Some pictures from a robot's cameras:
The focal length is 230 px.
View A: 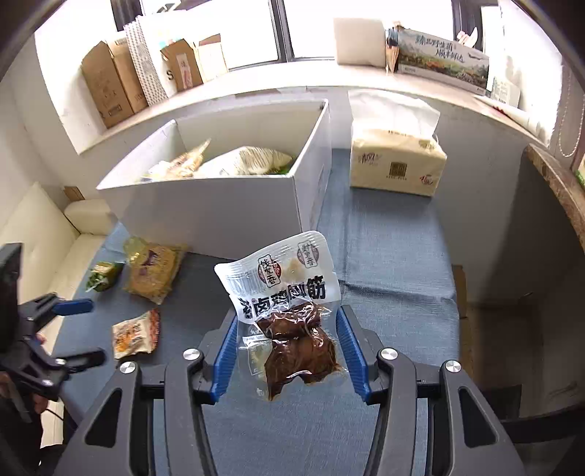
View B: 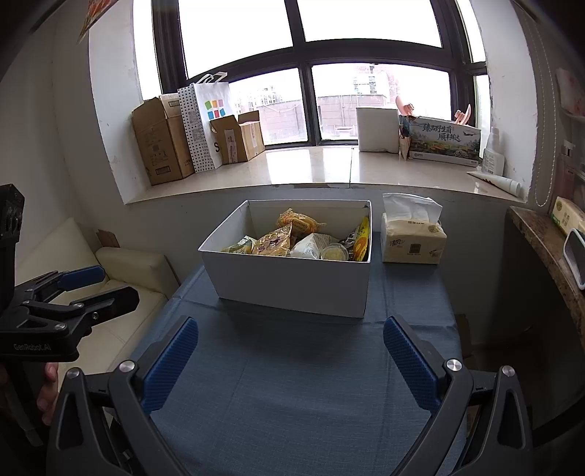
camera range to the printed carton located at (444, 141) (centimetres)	58.0
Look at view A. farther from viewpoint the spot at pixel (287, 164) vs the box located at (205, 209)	spot at pixel (287, 164)
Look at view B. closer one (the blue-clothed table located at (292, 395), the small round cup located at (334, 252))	blue-clothed table
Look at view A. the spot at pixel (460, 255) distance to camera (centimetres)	51.7
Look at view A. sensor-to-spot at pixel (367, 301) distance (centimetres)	21.1
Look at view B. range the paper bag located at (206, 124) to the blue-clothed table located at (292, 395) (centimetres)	94.9
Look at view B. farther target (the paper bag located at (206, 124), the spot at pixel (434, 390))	paper bag located at (206, 124)
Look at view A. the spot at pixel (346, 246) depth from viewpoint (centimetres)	25.3
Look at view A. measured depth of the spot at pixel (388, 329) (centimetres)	19.0
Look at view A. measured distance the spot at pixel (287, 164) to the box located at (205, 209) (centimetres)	19.2
